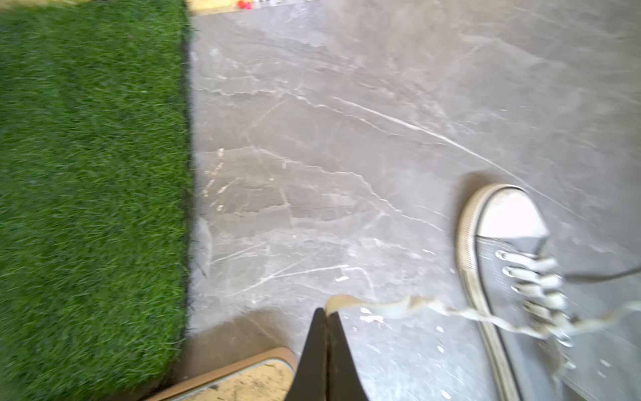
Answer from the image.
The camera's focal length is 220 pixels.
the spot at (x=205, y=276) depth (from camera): 25 centimetres
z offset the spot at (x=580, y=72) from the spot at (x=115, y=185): 7 centimetres
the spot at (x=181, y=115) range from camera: 29 centimetres
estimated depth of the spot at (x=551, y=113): 31 centimetres
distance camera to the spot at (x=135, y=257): 24 centimetres
